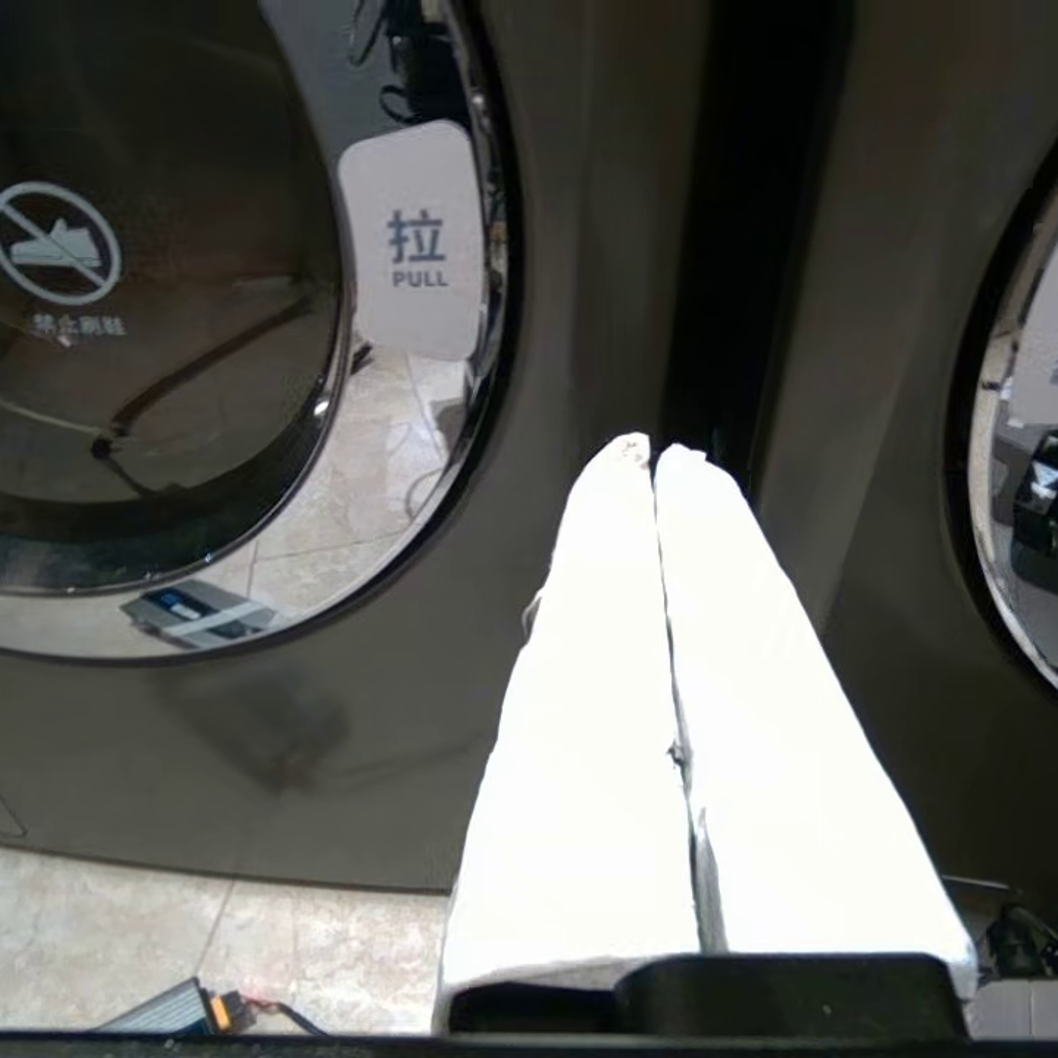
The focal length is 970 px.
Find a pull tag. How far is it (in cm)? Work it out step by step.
Pixel: (416, 244)
Edges: (402, 129), (427, 358)
Apparent size = √((427 - 402)² + (358 - 129)²) = 230 px
True size ≈ 9.4 cm
Depth = focal length × true size / apparent size = 970 × 9.4 / 230 = 39.6 cm
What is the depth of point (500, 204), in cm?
37.6
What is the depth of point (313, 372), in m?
0.43
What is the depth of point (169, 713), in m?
0.62
